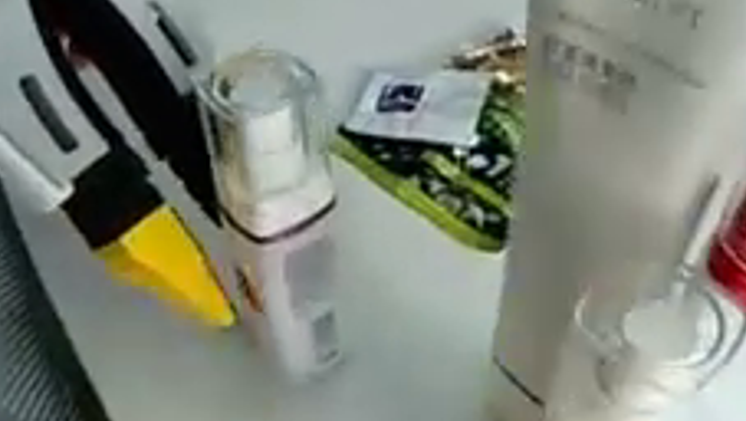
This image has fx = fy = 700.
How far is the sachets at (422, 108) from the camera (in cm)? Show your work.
Physical span: about 6.8 cm
Endpoints: (349, 108), (481, 108)
Apparent span = 481 - 349 = 132 px
Distance = focal length * physical span / apparent span = 700 * 6.8 / 132 = 36.1 cm
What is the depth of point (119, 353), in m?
0.241
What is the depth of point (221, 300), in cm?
20.7
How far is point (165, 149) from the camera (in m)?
0.227
